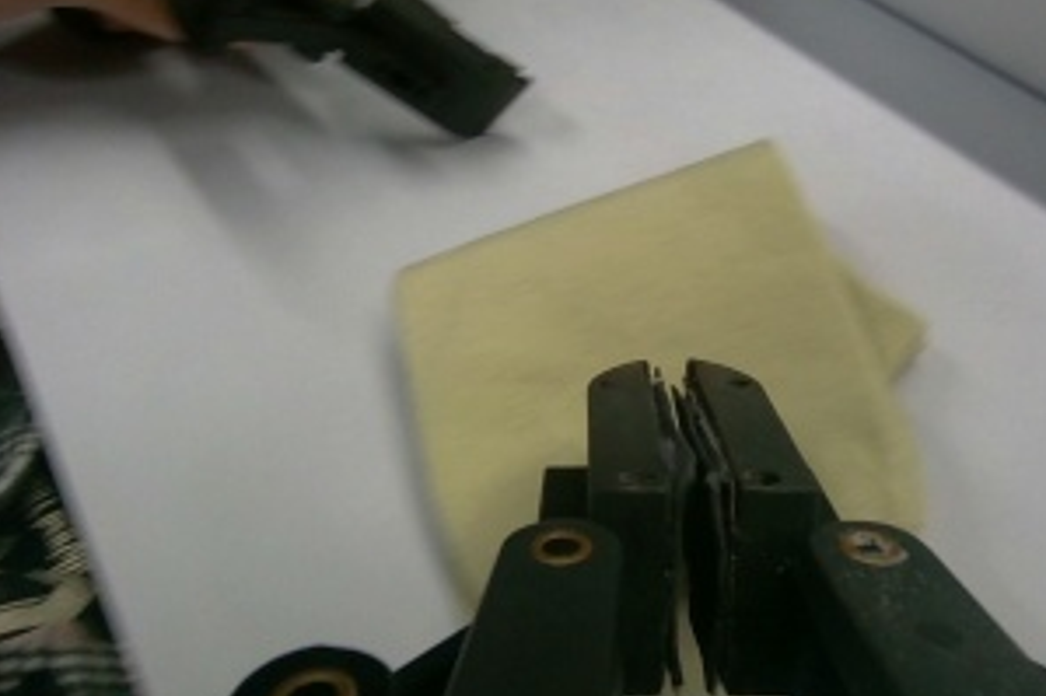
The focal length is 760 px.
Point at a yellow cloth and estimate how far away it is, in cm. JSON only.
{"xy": [680, 271], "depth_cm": 14.5}
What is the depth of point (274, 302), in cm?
17.8
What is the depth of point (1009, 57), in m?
0.19
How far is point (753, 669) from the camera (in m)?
0.07
